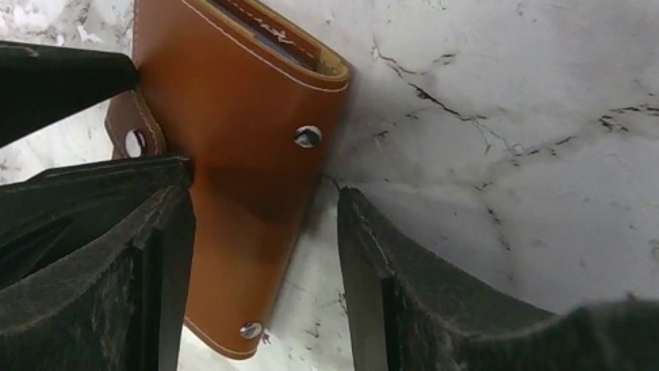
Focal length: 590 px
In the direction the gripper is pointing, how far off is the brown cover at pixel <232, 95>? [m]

0.020 m

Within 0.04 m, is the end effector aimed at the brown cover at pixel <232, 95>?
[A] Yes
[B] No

A

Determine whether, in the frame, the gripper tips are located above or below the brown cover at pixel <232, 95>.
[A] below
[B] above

A

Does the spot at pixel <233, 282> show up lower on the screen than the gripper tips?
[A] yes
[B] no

A

